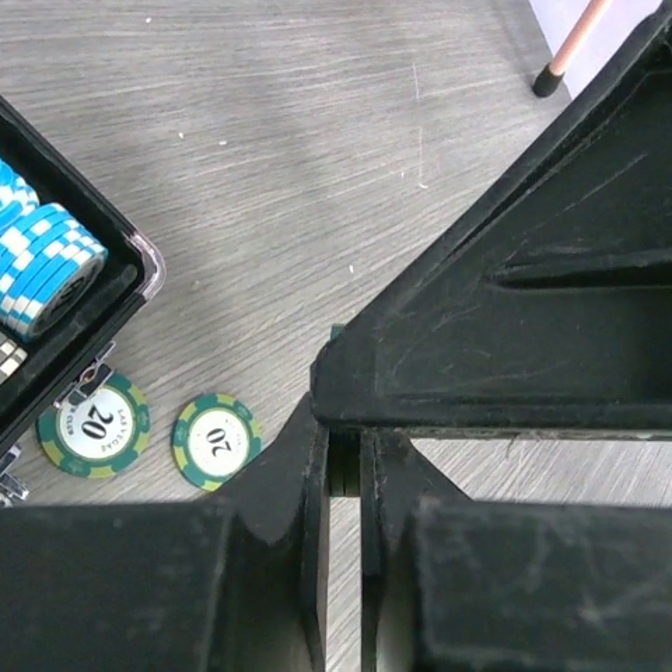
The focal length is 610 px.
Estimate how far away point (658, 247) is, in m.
0.09
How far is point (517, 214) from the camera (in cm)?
9.9
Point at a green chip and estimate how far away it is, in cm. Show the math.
Location: (94, 433)
Edges: (50, 460), (146, 405)
Size in the image = sqrt((146 - 50)^2 + (460 - 405)^2) = 111 px
Real size: about 3.8 cm
Depth = focal length * real size / size in the image = 610 * 3.8 / 111 = 20.9 cm
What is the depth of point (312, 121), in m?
0.34
